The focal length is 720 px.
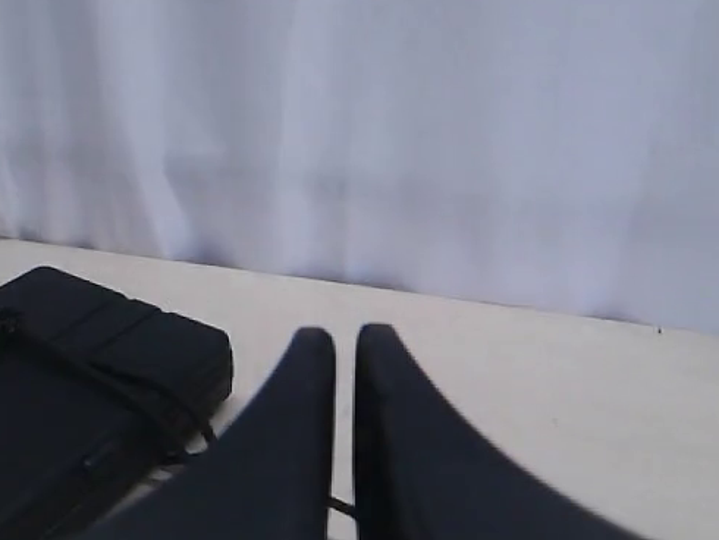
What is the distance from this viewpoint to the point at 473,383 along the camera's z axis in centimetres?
62.1

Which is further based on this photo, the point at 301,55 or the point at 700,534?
the point at 301,55

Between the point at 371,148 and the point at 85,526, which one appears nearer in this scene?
the point at 85,526

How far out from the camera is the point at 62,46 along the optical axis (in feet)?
2.29

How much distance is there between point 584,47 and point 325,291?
336 mm

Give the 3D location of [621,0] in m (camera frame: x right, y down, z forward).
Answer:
(0.210, -0.217, 0.582)

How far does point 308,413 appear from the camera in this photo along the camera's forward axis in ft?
0.29

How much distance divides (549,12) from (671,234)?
229 mm

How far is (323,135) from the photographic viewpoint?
0.69m

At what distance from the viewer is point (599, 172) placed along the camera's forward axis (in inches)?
25.74

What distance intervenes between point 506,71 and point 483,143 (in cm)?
6.9

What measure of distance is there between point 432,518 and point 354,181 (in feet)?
2.15

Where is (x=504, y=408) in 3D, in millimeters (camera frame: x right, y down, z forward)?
(114, 109, 594)

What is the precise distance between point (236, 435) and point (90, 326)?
492 mm

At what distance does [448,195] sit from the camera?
69.5 cm

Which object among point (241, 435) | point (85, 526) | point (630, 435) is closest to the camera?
point (241, 435)

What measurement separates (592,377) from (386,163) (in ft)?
0.86

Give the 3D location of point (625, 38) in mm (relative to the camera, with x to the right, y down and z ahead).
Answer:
(218, -190, 595)

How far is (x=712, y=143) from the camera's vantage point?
62.3cm

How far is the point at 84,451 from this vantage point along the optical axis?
44.2cm

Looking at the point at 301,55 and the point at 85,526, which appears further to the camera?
the point at 301,55

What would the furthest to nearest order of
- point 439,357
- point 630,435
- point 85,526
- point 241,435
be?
1. point 439,357
2. point 630,435
3. point 85,526
4. point 241,435

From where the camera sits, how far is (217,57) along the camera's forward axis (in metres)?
0.68
